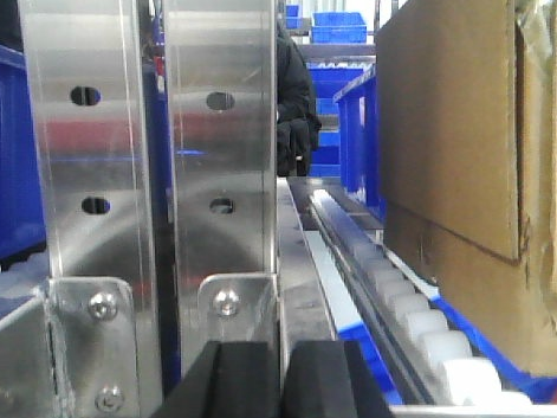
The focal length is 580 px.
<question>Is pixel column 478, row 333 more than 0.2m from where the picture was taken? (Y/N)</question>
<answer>Y</answer>
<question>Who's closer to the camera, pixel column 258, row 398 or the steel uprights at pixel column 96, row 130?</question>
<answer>I'd say pixel column 258, row 398.</answer>
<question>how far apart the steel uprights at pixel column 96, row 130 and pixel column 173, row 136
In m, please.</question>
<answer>About 0.035m, straight-line.</answer>
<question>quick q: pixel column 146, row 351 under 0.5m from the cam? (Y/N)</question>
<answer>Y</answer>
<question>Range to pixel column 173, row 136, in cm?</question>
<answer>It's about 26.3cm away.</answer>
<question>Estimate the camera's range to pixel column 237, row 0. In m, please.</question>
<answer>Its depth is about 0.251m.</answer>
